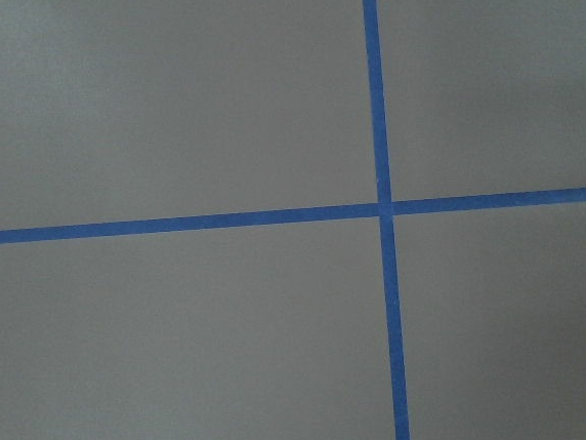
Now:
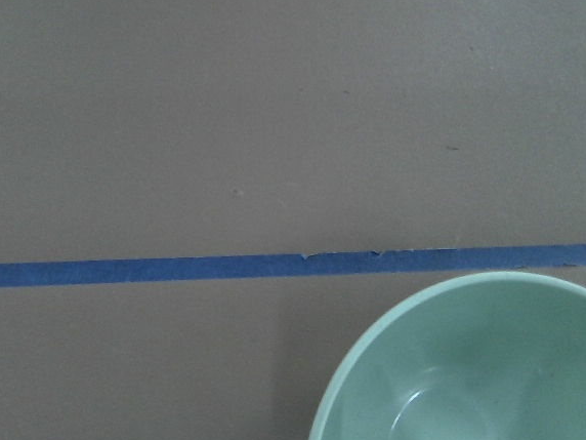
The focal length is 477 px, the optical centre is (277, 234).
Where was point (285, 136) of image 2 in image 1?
out of view
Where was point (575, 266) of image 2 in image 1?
out of view
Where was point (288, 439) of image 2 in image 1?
out of view
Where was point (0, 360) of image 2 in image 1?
[543, 247]
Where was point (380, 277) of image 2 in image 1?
out of view
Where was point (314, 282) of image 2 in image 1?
out of view
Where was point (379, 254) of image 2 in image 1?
out of view
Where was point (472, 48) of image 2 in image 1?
out of view
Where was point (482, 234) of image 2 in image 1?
out of view
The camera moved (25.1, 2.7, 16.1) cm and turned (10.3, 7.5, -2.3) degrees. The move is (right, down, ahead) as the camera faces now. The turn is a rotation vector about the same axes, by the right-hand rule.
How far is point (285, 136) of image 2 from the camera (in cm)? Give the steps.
In image 1: out of view, so can't triangulate
Estimated depth ≈ 21.6 cm
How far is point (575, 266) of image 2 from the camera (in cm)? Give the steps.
In image 1: out of view, so can't triangulate
Estimated depth ≈ 21.3 cm
